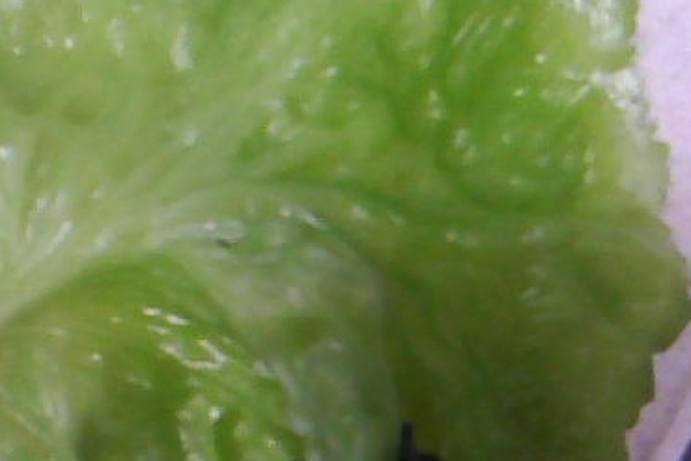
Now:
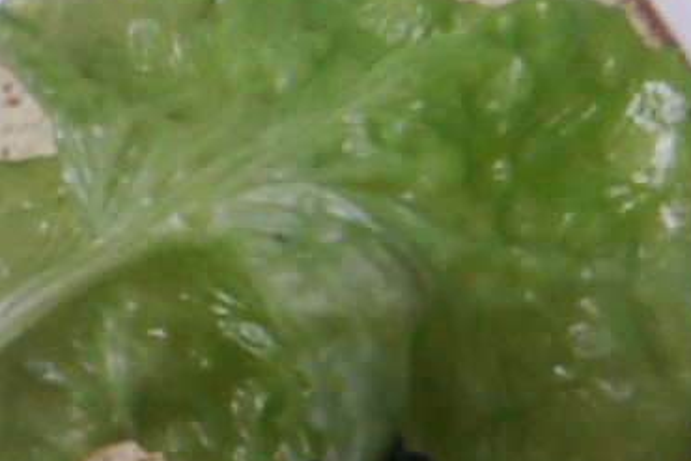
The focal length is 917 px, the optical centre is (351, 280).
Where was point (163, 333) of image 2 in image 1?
moved
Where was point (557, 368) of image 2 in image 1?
moved
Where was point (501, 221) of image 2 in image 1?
moved
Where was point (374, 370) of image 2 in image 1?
moved
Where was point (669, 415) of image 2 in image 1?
moved
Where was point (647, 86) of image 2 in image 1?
moved
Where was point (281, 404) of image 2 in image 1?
moved
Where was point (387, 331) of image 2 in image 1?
moved
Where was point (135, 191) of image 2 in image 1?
moved
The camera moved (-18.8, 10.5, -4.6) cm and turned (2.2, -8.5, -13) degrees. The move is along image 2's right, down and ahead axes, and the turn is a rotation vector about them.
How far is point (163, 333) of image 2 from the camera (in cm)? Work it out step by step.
Match in image 1: it moved, so can't triangulate
Estimated depth ≈ 12.6 cm
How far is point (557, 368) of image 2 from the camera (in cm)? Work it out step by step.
Match in image 1: it moved, so can't triangulate
Estimated depth ≈ 12.1 cm
